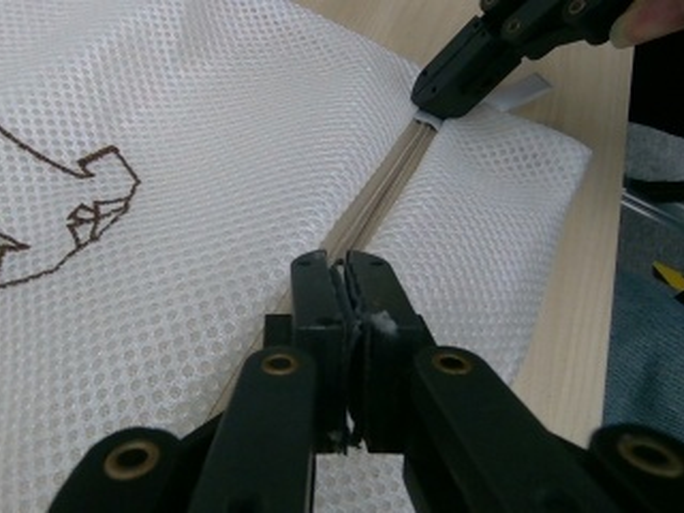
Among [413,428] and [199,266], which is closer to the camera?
[413,428]

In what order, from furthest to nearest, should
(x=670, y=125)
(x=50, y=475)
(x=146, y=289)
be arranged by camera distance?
(x=670, y=125)
(x=146, y=289)
(x=50, y=475)

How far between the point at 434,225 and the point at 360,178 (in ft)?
0.113

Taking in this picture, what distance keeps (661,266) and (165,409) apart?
1.393 metres

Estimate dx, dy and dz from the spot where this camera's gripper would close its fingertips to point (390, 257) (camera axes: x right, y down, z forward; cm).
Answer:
(1.7, -0.7, 5.1)

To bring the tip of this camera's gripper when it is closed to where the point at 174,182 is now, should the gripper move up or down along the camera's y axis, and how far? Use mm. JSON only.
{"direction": "up", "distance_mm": 34}

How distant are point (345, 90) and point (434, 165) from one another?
0.052 metres

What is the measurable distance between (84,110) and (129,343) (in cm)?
9.3

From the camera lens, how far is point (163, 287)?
5.60 inches

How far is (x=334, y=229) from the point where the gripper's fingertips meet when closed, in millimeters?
60

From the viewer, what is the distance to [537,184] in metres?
0.210

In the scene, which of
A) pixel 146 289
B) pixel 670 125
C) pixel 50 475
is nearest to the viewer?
pixel 50 475

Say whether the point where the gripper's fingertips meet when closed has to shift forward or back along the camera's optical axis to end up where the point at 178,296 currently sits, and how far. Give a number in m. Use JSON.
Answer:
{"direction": "forward", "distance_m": 0.027}

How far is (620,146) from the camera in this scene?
253 millimetres

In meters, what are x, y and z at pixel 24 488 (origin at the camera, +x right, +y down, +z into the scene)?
(-0.081, 0.059, 0.111)

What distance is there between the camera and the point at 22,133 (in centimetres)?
15.3

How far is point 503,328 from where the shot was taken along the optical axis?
175 mm

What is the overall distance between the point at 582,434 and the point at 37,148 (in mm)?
217

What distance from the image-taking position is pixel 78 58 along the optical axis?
0.566 feet

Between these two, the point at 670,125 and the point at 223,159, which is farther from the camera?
the point at 670,125

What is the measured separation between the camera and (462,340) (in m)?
0.164

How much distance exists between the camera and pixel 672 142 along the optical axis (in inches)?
58.10

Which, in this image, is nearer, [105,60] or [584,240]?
[105,60]

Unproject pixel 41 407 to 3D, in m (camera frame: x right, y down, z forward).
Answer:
(-0.082, 0.041, 0.120)

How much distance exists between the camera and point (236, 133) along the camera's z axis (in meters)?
0.182

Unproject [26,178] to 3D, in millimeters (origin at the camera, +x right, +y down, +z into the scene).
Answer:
(-107, -27, 148)

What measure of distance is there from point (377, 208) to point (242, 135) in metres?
0.061
